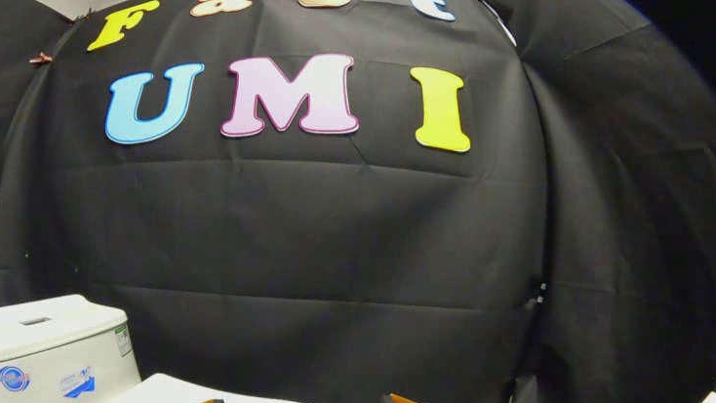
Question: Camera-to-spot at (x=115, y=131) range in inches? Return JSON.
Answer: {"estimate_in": 28.3}

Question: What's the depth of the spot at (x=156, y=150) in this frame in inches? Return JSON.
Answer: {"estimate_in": 28.5}

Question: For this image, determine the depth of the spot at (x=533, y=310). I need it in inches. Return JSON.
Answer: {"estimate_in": 30.2}

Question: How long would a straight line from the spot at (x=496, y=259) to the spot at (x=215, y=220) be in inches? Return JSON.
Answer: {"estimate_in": 28.1}

